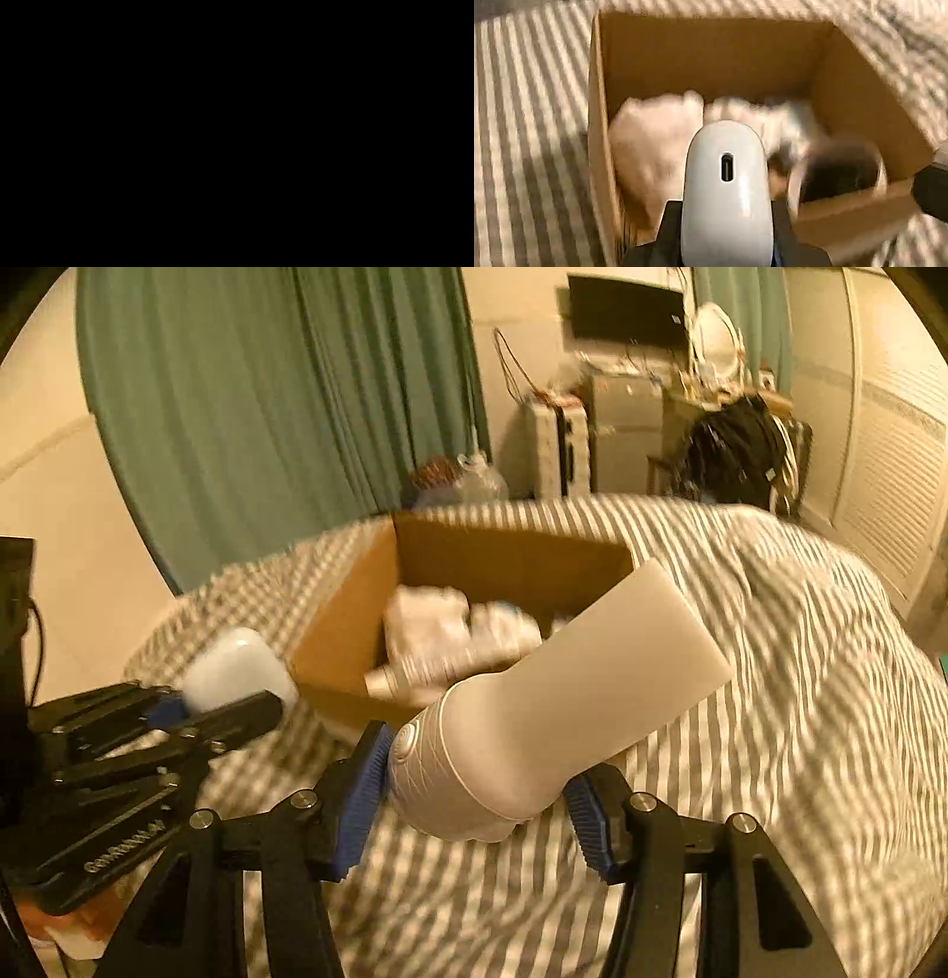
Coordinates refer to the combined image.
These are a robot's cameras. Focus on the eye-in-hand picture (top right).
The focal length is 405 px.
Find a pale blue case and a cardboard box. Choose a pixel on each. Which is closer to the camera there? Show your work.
Pale blue case: pixel (727, 207), depth ≈ 8.9 cm
Cardboard box: pixel (870, 81), depth ≈ 32.0 cm
Depths: 8.9 < 32.0
Closer to the camera: pale blue case
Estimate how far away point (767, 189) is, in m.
0.10
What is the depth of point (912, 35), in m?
0.51
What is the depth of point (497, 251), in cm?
24.1
